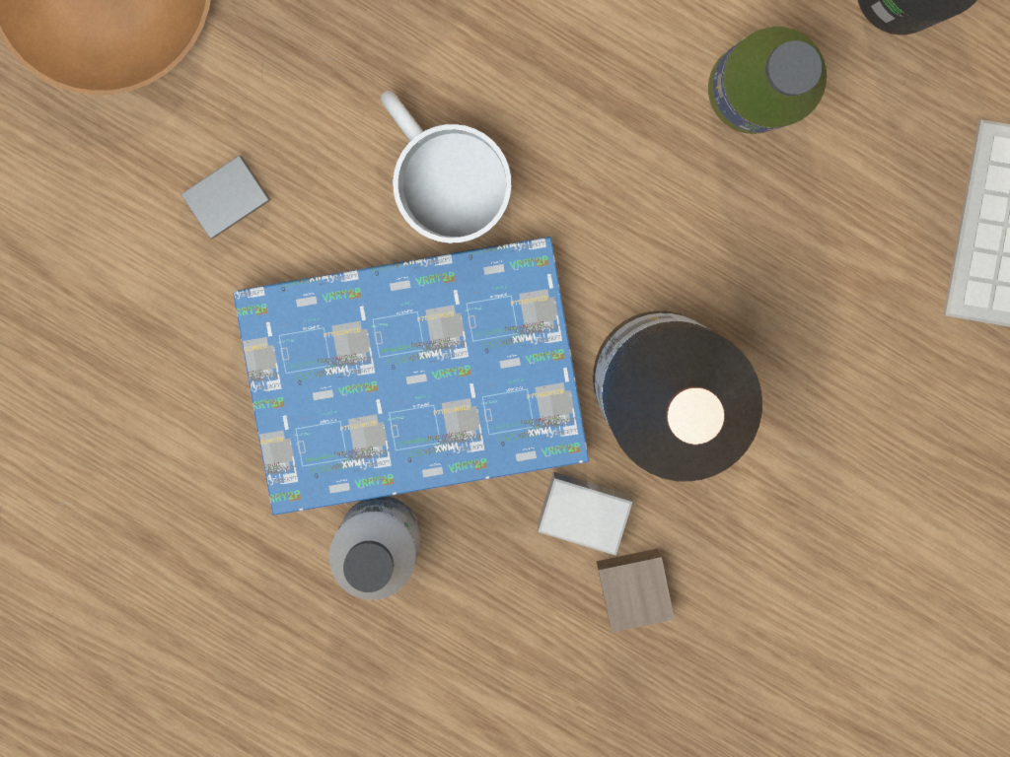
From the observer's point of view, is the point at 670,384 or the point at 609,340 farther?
the point at 609,340

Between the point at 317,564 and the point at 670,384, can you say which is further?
the point at 317,564

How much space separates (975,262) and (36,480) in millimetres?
634

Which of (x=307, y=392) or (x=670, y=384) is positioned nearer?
(x=670, y=384)

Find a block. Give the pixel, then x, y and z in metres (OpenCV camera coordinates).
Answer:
[226,197], at (-0.181, -0.118, 1.602)

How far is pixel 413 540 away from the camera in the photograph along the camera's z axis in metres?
1.55

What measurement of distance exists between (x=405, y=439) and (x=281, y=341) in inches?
3.95

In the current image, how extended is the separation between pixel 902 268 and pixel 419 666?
1.362ft

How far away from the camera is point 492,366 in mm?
1566

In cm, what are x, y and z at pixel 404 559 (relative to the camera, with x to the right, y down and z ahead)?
(-6.2, 11.2, 151.9)

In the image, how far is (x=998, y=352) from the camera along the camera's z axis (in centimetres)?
162.8

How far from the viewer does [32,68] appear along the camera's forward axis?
5.186ft

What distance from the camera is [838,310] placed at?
162.6 cm

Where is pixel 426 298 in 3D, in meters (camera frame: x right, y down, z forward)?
(-0.050, -0.051, 1.563)

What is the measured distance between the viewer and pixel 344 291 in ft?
5.13

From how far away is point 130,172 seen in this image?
1.62m

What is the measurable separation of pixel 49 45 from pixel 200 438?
274 mm

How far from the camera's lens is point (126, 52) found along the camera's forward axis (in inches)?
63.25
